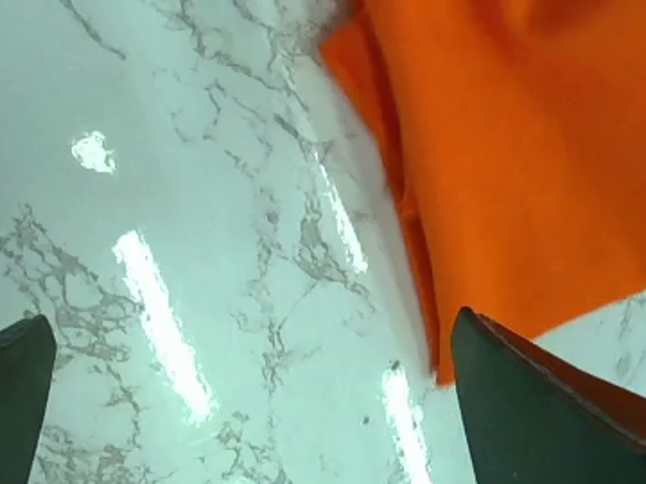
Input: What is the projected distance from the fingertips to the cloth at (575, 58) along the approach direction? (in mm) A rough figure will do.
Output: 107 mm
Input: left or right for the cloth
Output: right
